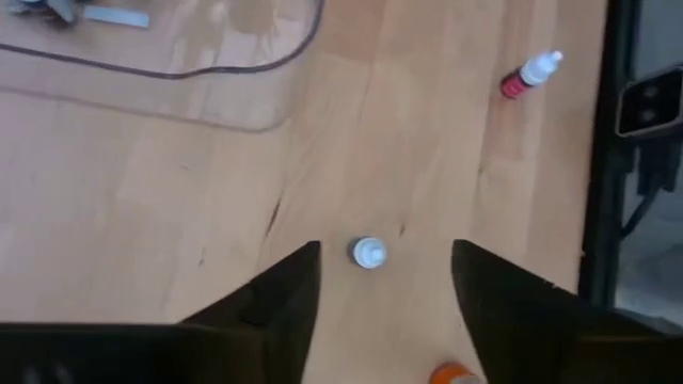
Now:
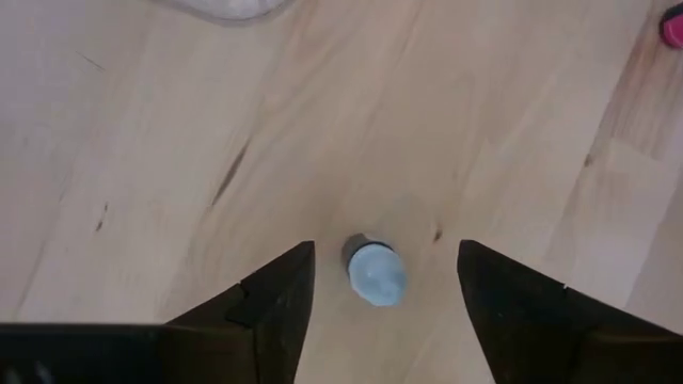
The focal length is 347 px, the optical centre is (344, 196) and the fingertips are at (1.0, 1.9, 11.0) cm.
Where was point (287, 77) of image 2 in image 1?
[295, 156]
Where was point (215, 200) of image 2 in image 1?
[267, 233]
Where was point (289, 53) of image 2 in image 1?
[294, 143]
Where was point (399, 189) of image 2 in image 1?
[373, 205]
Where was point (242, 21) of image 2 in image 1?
[265, 130]
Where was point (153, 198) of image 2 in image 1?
[229, 240]
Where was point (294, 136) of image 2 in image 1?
[306, 188]
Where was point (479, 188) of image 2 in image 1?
[420, 197]
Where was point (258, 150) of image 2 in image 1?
[287, 200]
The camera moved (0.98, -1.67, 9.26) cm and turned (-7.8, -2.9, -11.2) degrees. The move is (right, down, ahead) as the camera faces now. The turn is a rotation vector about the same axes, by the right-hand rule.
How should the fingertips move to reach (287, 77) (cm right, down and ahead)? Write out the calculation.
In image 1: (295, 156)
Lens distortion: small
Without the rotation = (295, 156) rotated by (7.8, 2.9, 11.2) degrees = (325, 100)
Shift in x = 325 − 287 = 38 px
Pixels from centre = 325 − 344 = -19 px
Depth = (focal length × move right − pixels from centre × move ahead) / shift = (347 × 0.98 − (-19) × 9.26) / 38 = (340.06 − (-175.94)) / 38 = 516 / 38 = 13.6 cm
Right of the camera = (x − centre x) × depth / focal length = (287 − 344) × 13.6 / 347 = -2.2 cm
Down from the camera = (y − centre y) × depth / focal length = (77 − 196) × 13.6 / 347 = -4.7 cm
Offset = (right, down, depth) − fingertips = (-2.2, -4.7, 13.6) − (1.0, 1.9, 11.0) = (-3.2, -6.6, 2.6) cm
Between the fingers? no
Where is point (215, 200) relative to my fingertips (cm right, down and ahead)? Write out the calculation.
In image 1: (267, 233)
Lens distortion: small
Without the rotation = (267, 233) rotated by (7.8, 2.9, 11.2) degrees = (284, 172)
Shift in x = 284 − 215 = 69 px
Pixels from centre = 284 − 344 = -60 px
Depth = (focal length × move right − pixels from centre × move ahead) / shift = (347 × 0.98 − (-60) × 9.26) / 69 = (340.06 − (-555.6)) / 69 = 895.66 / 69 = 13.0 cm
Right of the camera = (x − centre x) × depth / focal length = (215 − 344) × 13.0 / 347 = -4.8 cm
Down from the camera = (y − centre y) × depth / focal length = (200 − 196) × 13.0 / 347 = 0.1 cm
Offset = (right, down, depth) − fingertips = (-4.8, 0.1, 13.0) − (1.0, 1.9, 11.0) = (-5.8, -1.8, 2.0) cm
Between the fingers? no
